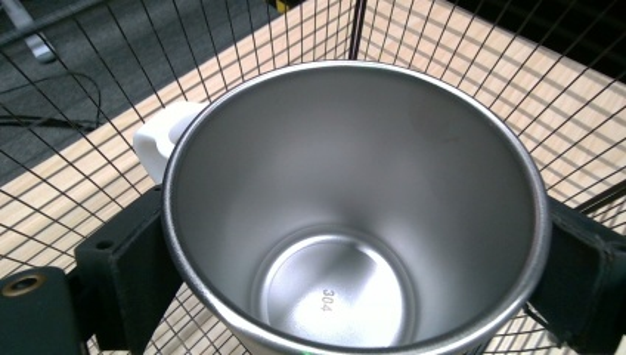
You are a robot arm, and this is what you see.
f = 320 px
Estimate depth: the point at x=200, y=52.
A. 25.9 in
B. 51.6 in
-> B.
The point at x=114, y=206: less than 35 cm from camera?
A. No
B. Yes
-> B.
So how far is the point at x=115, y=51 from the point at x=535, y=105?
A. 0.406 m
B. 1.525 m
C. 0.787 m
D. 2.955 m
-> B.
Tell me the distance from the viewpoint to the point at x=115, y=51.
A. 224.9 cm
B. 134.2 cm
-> B.
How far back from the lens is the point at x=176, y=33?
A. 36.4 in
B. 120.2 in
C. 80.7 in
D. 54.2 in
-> D.
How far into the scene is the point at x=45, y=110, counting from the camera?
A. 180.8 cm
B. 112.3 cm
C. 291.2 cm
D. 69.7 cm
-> B.
